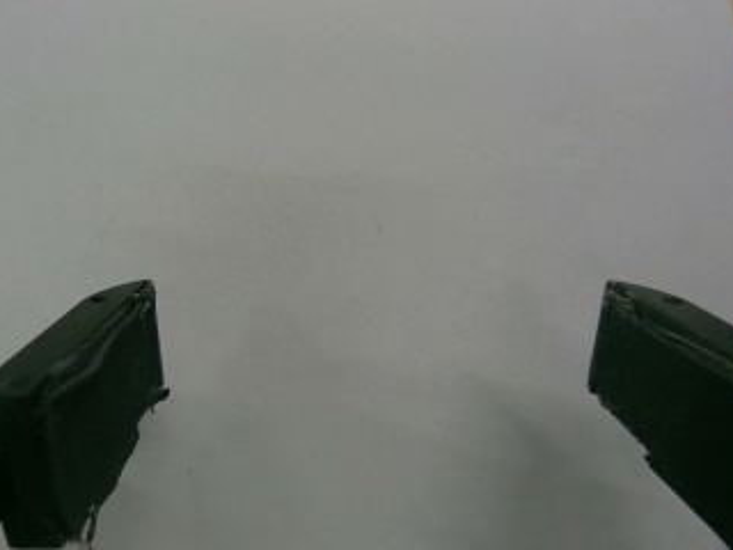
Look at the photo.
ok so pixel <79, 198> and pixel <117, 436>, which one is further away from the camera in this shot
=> pixel <79, 198>
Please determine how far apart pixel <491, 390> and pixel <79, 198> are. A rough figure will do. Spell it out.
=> five inches
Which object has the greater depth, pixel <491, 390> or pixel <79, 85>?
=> pixel <79, 85>
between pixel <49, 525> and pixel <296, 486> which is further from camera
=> pixel <296, 486>
